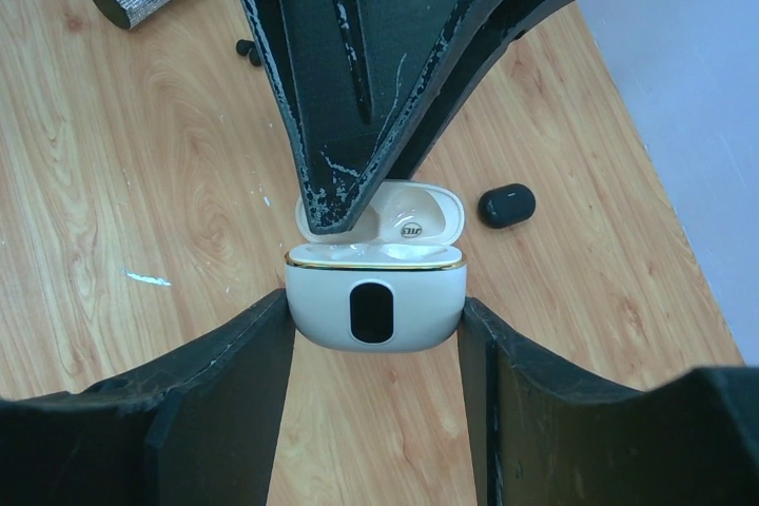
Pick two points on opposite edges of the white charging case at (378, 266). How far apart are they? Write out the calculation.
True size ≈ 5.0 cm
Edge pixels: (286, 266), (465, 266)
Size in pixels = 465 − 286 = 179 px
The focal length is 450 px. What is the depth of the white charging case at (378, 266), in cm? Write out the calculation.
Distance = focal length × true size / size in pixels = 450 × 5.0 / 179 = 12.6 cm
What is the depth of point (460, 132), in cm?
47.0
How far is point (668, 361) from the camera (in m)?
0.502
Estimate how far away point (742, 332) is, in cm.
54.9
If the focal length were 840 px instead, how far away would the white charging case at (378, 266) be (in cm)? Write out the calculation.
Distance = focal length × true size / size in pixels = 840 × 5.0 / 179 = 23.5 cm
